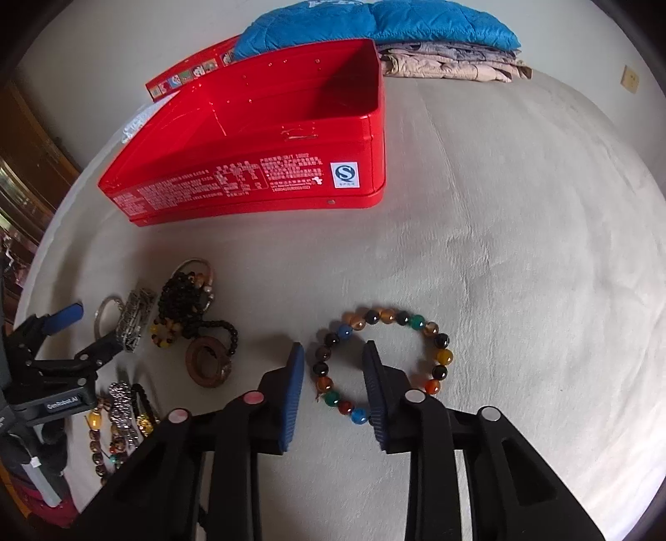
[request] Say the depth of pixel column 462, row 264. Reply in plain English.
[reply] The depth of pixel column 462, row 264 is 5 inches.
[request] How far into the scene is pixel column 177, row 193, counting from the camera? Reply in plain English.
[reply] Looking through the camera, pixel column 177, row 193 is about 6 inches away.
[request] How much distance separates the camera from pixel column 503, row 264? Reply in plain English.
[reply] Pixel column 503, row 264 lies at roughly 5 inches from the camera.
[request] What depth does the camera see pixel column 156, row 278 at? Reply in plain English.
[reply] Looking through the camera, pixel column 156, row 278 is about 7 inches away.
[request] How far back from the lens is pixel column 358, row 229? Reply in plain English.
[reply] Measured from the camera, pixel column 358, row 229 is 6 inches away.
